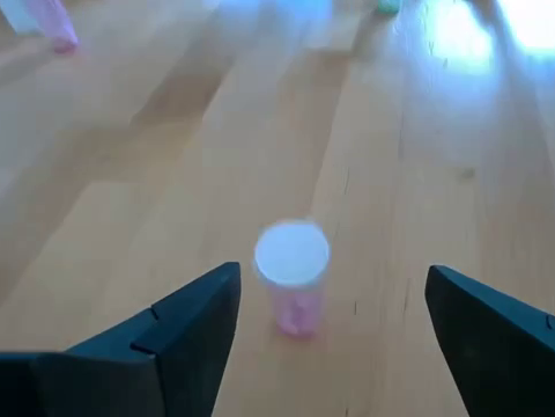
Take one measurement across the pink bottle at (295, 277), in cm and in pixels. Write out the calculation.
True size ≈ 2.2 cm
Edges: (258, 273), (322, 280)
Size in pixels = √((322 − 258)² + (280 − 273)²) = 64 px
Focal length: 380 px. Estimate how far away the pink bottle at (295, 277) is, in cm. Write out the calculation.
Distance = focal length × true size / size in pixels = 380 × 2.2 / 64 = 13.1 cm
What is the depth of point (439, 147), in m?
0.25
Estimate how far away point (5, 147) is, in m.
0.26
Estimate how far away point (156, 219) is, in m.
0.22
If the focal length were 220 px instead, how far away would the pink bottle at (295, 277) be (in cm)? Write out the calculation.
Distance = focal length × true size / size in pixels = 220 × 2.2 / 64 = 7.6 cm
